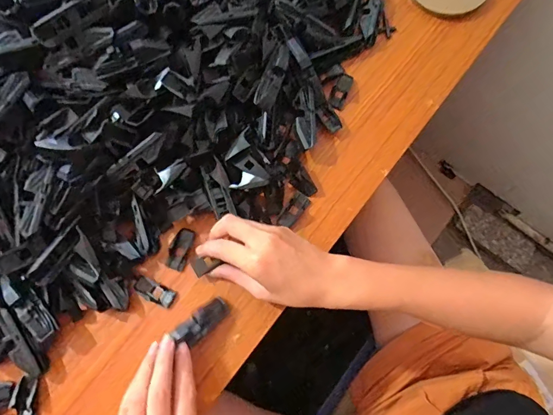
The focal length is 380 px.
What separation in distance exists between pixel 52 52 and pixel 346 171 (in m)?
0.307

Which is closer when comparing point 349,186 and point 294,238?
point 294,238

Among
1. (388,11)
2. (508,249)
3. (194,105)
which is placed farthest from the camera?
(508,249)

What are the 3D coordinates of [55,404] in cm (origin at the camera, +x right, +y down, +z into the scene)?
(-20.5, 18.2, 35.1)

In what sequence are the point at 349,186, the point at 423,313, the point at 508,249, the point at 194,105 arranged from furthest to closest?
the point at 508,249 > the point at 349,186 > the point at 194,105 > the point at 423,313

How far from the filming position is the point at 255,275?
32.5cm

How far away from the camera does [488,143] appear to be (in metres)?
1.102

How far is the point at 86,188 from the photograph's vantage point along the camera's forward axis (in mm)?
355

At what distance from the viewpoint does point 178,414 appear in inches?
11.63

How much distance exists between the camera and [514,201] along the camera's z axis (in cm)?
115.8

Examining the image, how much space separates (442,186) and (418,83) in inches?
27.40

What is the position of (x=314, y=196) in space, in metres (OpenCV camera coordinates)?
(0.040, -0.011, 0.401)

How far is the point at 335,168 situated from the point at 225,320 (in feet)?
0.640

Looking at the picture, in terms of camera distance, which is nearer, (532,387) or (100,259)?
(100,259)

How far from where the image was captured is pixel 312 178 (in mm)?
408

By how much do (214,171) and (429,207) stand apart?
33.83 inches

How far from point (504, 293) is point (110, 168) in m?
0.370

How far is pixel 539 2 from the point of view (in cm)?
71.2

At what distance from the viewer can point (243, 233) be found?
0.339m

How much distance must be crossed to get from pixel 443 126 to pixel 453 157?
0.388 feet

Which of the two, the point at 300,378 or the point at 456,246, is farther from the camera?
the point at 456,246

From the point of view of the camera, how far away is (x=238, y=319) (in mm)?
372

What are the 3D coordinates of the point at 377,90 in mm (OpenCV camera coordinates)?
(115, -133, 433)
